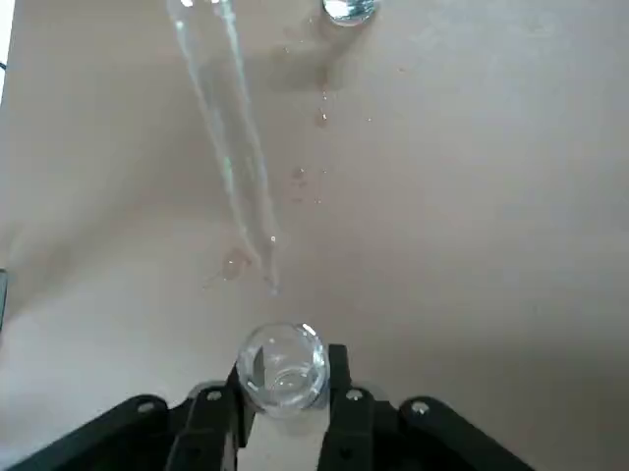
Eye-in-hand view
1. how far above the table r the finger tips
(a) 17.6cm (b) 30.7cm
a
